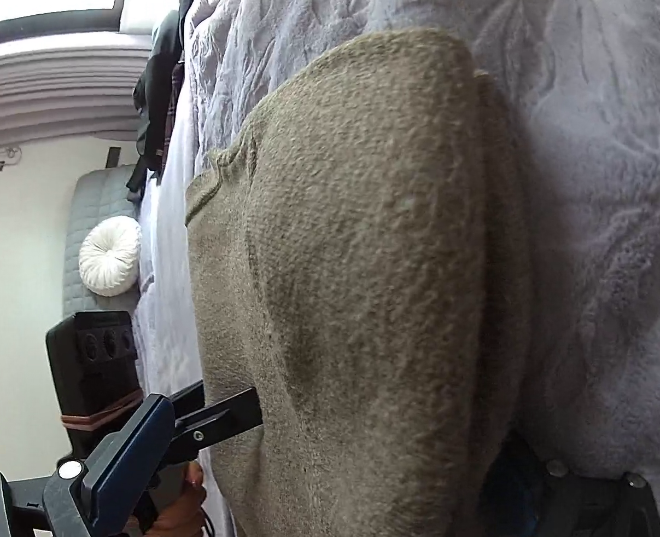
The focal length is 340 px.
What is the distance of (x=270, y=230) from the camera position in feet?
0.287

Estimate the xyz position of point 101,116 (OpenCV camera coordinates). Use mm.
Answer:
(-1449, -1029, 1643)

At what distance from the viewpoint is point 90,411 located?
0.126m

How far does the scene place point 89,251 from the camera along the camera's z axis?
126.0 cm

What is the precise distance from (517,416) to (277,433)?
82 mm

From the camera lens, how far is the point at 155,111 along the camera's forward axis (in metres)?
0.601

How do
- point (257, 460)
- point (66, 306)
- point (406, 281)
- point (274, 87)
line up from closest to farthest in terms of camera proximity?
point (406, 281) → point (257, 460) → point (274, 87) → point (66, 306)

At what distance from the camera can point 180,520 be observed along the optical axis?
0.143 metres

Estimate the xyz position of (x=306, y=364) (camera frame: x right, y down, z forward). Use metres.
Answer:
(-0.006, 0.024, 0.082)

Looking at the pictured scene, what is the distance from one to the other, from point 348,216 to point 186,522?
0.657 ft

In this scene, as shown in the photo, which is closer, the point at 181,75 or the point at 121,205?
the point at 181,75

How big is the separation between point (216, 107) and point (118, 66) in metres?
1.791

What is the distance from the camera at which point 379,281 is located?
0.201 ft

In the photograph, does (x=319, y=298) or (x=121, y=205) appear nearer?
(x=319, y=298)

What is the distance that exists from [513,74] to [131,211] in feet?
5.694

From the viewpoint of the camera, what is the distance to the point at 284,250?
83 millimetres

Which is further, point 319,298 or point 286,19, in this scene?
point 286,19

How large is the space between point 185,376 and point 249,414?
44.9cm

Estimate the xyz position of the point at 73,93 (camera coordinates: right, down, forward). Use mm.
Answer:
(-1468, -1080, 1339)

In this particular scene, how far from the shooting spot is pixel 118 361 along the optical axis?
0.171 m

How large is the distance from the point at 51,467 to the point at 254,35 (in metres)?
2.107

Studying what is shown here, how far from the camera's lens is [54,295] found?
4.661 ft

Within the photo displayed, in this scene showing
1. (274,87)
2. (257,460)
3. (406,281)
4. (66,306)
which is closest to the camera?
(406,281)
